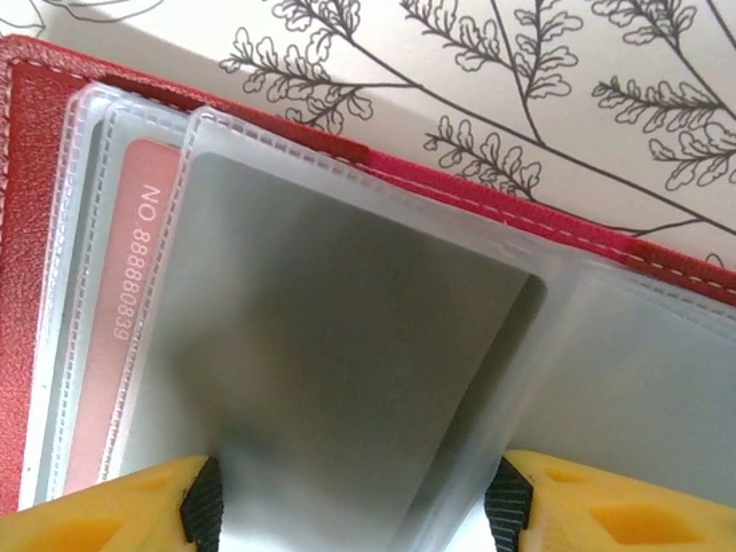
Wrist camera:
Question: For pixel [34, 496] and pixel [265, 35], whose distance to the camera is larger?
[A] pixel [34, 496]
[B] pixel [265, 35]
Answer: A

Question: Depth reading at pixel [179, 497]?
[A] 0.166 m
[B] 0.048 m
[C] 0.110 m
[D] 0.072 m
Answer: D

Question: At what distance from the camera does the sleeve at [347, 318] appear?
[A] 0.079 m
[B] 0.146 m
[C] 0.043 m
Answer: A

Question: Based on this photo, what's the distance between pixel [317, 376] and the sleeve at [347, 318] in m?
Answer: 0.011 m

